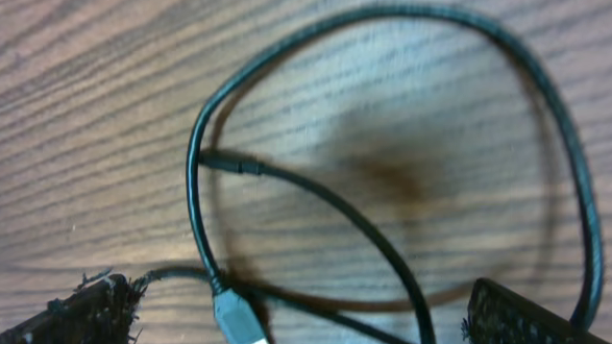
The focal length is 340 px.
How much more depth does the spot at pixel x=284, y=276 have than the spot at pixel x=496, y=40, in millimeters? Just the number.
26
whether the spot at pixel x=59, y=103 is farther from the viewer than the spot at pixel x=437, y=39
yes
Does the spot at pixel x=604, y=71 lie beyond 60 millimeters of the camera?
yes
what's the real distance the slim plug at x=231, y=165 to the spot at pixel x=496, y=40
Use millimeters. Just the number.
114
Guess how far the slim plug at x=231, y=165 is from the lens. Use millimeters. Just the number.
146
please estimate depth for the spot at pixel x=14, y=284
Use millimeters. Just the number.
179
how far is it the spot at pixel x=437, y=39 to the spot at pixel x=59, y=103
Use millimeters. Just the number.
173
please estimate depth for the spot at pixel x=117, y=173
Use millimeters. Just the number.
160
